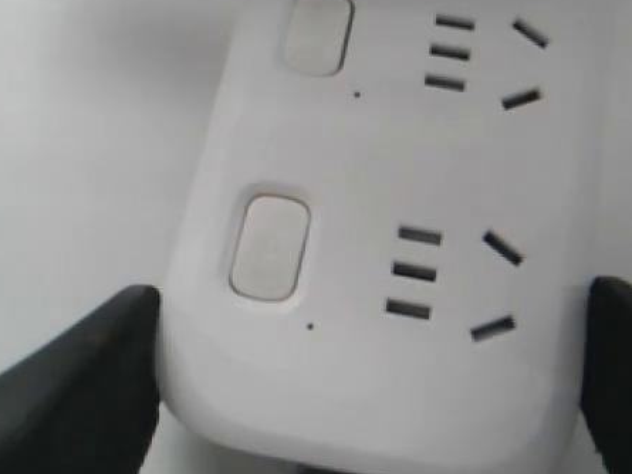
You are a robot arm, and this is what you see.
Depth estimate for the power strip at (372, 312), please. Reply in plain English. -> The distance between the lens and the power strip is 4.4 inches.
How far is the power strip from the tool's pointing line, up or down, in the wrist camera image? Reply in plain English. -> In the wrist view, the vertical jog that puts the tool tip in line with the power strip is 0.5 inches up.
